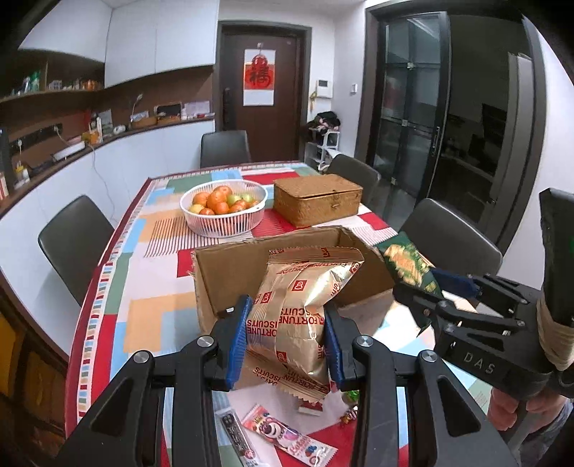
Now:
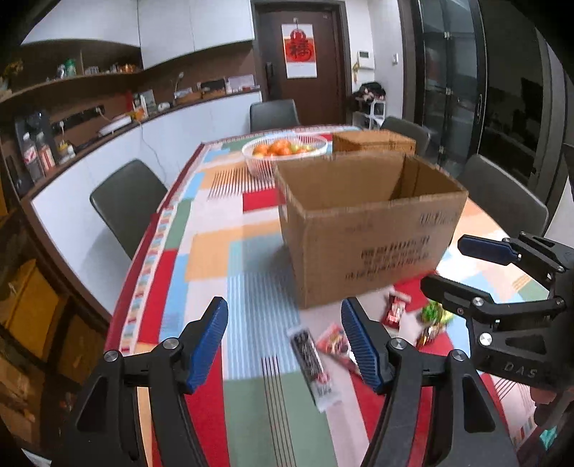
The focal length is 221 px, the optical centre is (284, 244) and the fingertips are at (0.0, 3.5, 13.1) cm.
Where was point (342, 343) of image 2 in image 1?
[266, 424]
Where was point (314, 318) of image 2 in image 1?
[241, 399]
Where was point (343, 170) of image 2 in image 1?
[266, 253]
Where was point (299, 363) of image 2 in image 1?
[229, 439]
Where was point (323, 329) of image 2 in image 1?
[249, 410]
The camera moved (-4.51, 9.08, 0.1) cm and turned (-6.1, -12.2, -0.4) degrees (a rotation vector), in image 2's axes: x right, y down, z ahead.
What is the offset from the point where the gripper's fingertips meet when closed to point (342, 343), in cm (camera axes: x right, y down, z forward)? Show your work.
Match in image 1: (266, 424)
Lens distortion: too large to triangulate
Depth ≈ 23.3 cm
Right of the camera ≈ 6.8 cm
Down from the camera ≈ 11.5 cm
Offset = (right, down, depth) - fingertips = (6.8, 11.5, 23.3) - (0.0, 3.5, 13.1) = (6.8, 8.0, 10.2) cm
Between the fingers? no
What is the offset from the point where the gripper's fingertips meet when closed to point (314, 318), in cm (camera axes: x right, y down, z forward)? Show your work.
Match in image 1: (241, 399)
Lens distortion: too large to triangulate
Depth ≈ 27.5 cm
Right of the camera ≈ 3.8 cm
Down from the camera ≈ 9.7 cm
Offset = (right, down, depth) - fingertips = (3.8, 9.7, 27.5) - (0.0, 3.5, 13.1) = (3.8, 6.2, 14.4) cm
Between the fingers? no
